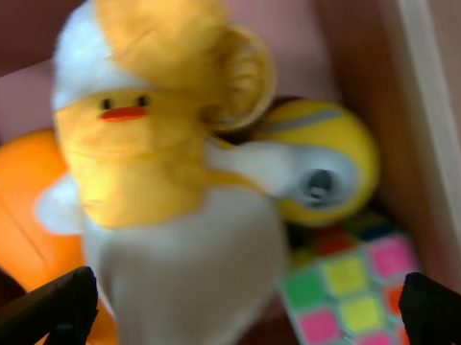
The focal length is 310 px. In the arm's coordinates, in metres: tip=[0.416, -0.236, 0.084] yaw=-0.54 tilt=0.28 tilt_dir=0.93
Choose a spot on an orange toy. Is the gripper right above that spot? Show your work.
Orange toy: at (9, 211)
Where the gripper would land: (247, 268)
Offset right in the picture ≈ -0.094 m
Offset up in the picture ≈ 0.013 m
Picture right, in the arm's axes = (cos(yaw), sin(yaw)) = (cos(-0.54), sin(-0.54)) = (0.858, -0.514)
Picture up, in the arm's axes = (-sin(yaw), cos(yaw)) = (0.514, 0.858)
Move = offset right · picture right + offset up · picture up = -0.094 · (0.858, -0.514) + 0.013 · (0.514, 0.858) = (-0.074, 0.059) m
Goal = tip + move = (0.416, -0.236) + (-0.074, 0.059) = (0.342, -0.177) m
Distance to move = √((-0.074)² + 0.059²) = 0.095 m
Lined up (within 0.02 m)? 0.095 ≥ 0.02, so no
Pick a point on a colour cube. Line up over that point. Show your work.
Colour cube: at (355, 287)
Where the gripper would land: (247, 268)
Offset right in the picture ≈ 0.045 m
Offset up in the picture ≈ -0.019 m
Picture right, in the arm's axes = (cos(yaw), sin(yaw)) = (cos(-0.54), sin(-0.54)) = (0.858, -0.514)
Picture up, in the arm's axes = (-sin(yaw), cos(yaw)) = (0.514, 0.858)
Move = offset right · picture right + offset up · picture up = 0.045 · (0.858, -0.514) + (-0.019) · (0.514, 0.858) = (0.029, -0.039) m
Goal = tip + move = (0.416, -0.236) + (0.029, -0.039) = (0.445, -0.275) m
Distance to move = √(0.029² + (-0.039)²) = 0.049 m
Already lined up (within 0.02 m)? 0.049 ≥ 0.02, so no
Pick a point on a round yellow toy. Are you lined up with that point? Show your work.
Round yellow toy: at (336, 152)
Where the gripper would land: (247, 268)
Offset right in the picture ≈ 0.035 m
Offset up in the picture ≈ 0.036 m
Picture right, in the arm's axes = (cos(yaw), sin(yaw)) = (cos(-0.54), sin(-0.54)) = (0.858, -0.514)
Picture up, in the arm's axes = (-sin(yaw), cos(yaw)) = (0.514, 0.858)
Move = offset right · picture right + offset up · picture up = 0.035 · (0.858, -0.514) + 0.036 · (0.514, 0.858) = (0.049, 0.013) m
Goal = tip + move = (0.416, -0.236) + (0.049, 0.013) = (0.465, -0.223) m
Distance to move = √(0.049² + 0.013²) = 0.051 m
Lined up (within 0.02 m)? 0.051 ≥ 0.02, so no
